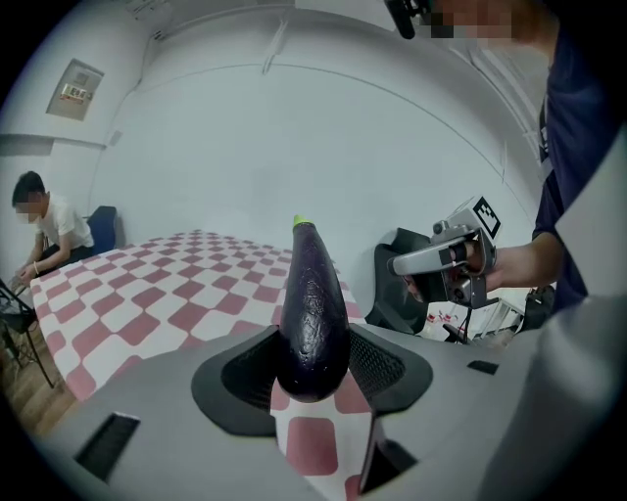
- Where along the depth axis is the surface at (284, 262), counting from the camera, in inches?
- Somewhere near 29.0 in.
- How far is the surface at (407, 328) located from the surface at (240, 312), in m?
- I get 0.533 m.
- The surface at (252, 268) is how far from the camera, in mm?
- Roughly 578 mm from the viewpoint.
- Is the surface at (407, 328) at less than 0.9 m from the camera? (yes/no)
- Yes.
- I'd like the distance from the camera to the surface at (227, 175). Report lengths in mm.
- Estimated at 852 mm.
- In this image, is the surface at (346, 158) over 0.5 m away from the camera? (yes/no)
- Yes.
